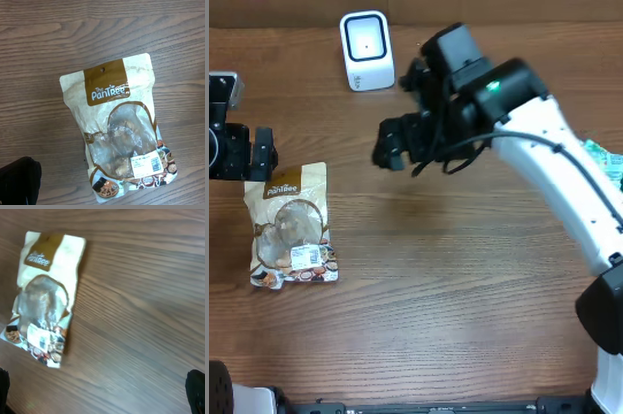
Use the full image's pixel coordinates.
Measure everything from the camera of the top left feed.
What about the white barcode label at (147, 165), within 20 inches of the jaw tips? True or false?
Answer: true
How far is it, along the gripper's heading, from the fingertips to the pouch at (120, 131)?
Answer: 179 millimetres
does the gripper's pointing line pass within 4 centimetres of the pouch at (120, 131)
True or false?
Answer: false
